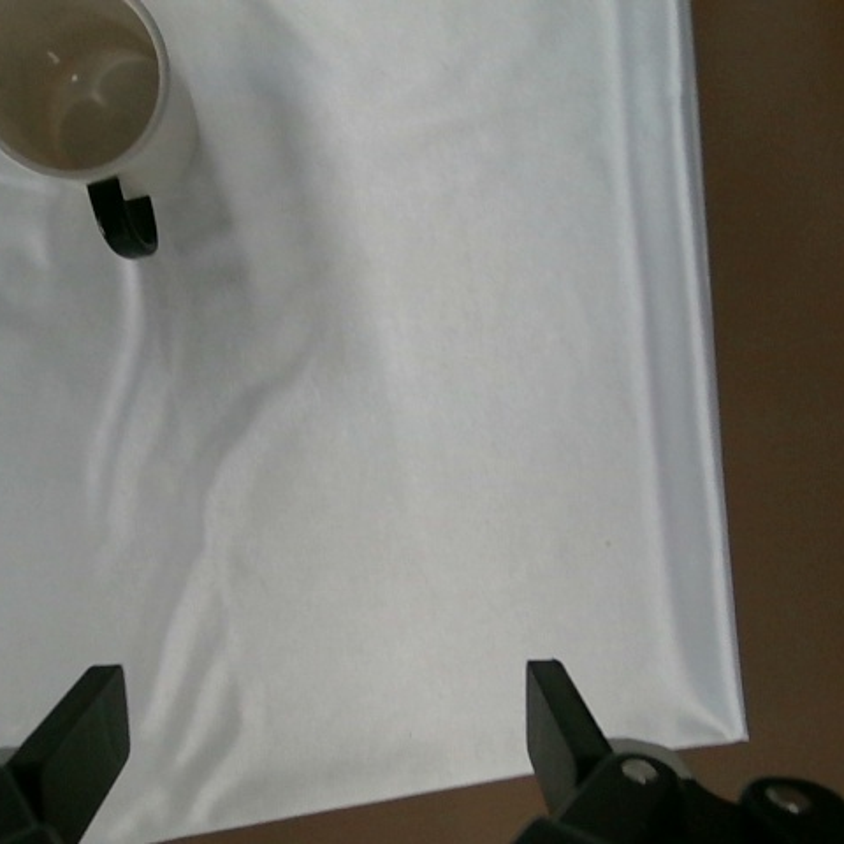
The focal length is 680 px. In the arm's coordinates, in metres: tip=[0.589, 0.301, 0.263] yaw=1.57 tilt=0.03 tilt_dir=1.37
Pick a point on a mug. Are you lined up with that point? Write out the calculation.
Mug: at (74, 88)
Spot straight below the gripper: (337, 469)
Offset right in the picture ≈ -0.145 m
Offset up in the picture ≈ 0.224 m
Picture right, in the arm's axes = (cos(yaw), sin(yaw)) = (cos(1.57), sin(1.57)) = (0.001, 1.000)
Picture up, in the arm's axes = (-sin(yaw), cos(yaw)) = (-1.000, 0.001)
Move = offset right × picture right + offset up × picture up = -0.145 × (0.001, 1.000) + 0.224 × (-1.000, 0.001) = (-0.224, -0.145) m
Goal = tip + move = (0.589, 0.301) + (-0.224, -0.145) = (0.365, 0.156) m
Distance to move = √((-0.224)² + (-0.145)²) = 0.267 m
Lined up (within 0.02 m)? 0.267 ≥ 0.02, so no
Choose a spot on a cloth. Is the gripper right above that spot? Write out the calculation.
Cloth: at (356, 452)
Spot straight below the gripper: (337, 469)
Offset right in the picture ≈ 0.011 m
Offset up in the picture ≈ 0.010 m
Picture right, in the arm's axes = (cos(yaw), sin(yaw)) = (cos(1.57), sin(1.57)) = (0.001, 1.000)
Picture up, in the arm's axes = (-sin(yaw), cos(yaw)) = (-1.000, 0.001)
Move = offset right × picture right + offset up × picture up = 0.011 × (0.001, 1.000) + 0.010 × (-1.000, 0.001) = (-0.010, 0.011) m
Goal = tip + move = (0.589, 0.301) + (-0.010, 0.011) = (0.579, 0.312) m
Distance to move = √((-0.010)² + 0.011²) = 0.015 m
Lined up (within 0.02 m)? 0.015 < 0.02, so yes
